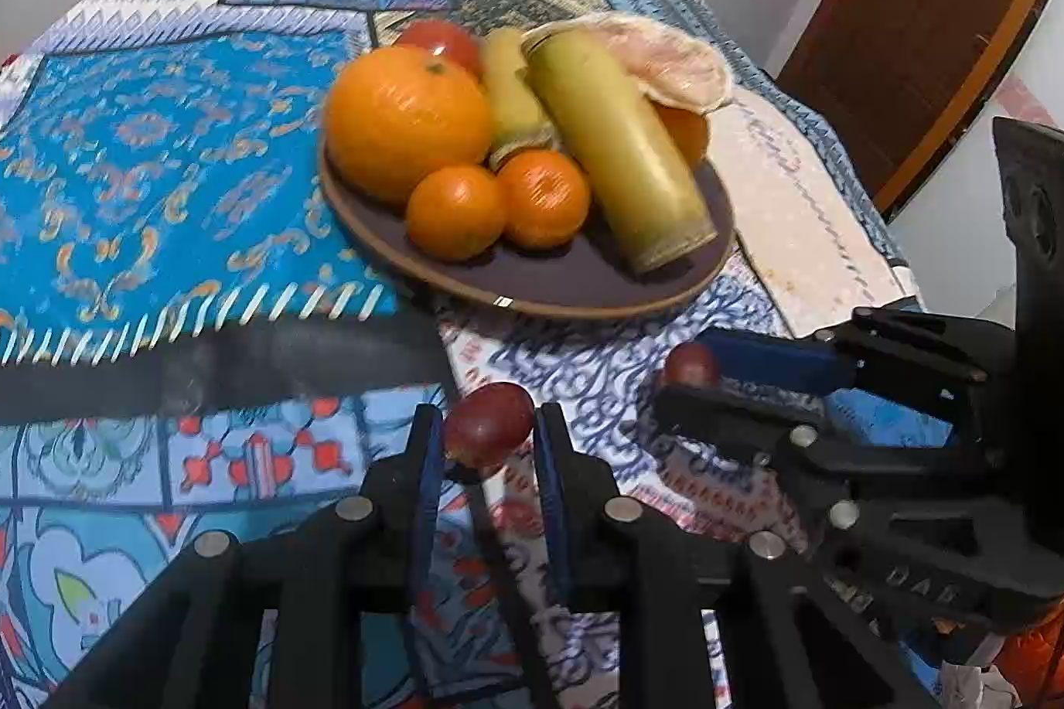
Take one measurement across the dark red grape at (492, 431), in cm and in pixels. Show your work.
Actual size ≈ 2.0 cm
Edge pixels: (460, 399), (514, 453)
Size in pixels = sqrt((514 - 460)^2 + (453 - 399)^2) = 76 px
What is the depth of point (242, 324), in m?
0.142
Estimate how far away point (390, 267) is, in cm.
17.1
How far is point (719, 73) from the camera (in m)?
0.173
